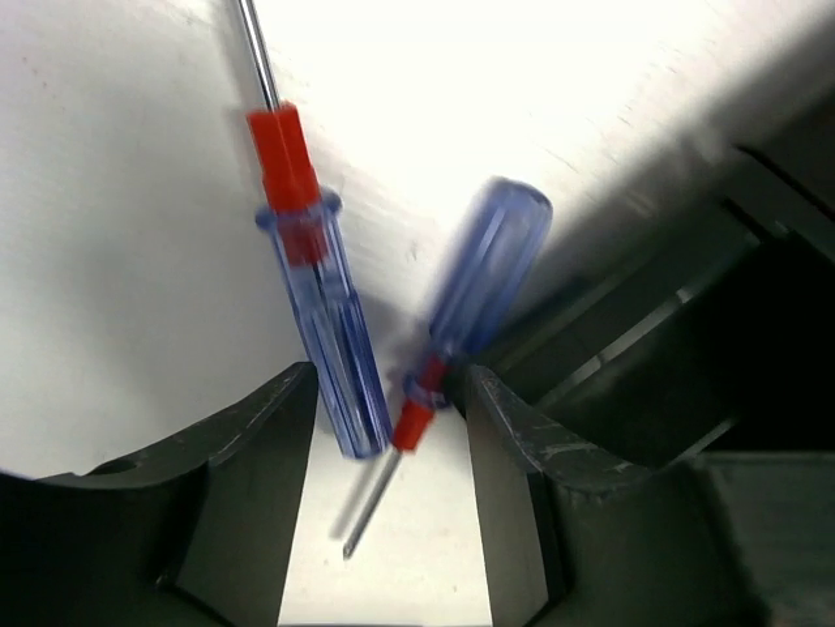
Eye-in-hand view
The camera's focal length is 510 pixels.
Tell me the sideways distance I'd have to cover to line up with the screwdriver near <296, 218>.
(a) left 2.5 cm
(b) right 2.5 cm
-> a
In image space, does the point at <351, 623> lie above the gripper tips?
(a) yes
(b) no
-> b
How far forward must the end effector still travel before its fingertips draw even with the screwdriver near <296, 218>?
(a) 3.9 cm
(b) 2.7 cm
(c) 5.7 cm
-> b
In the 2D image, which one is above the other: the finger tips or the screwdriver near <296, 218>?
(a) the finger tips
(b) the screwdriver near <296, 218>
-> b
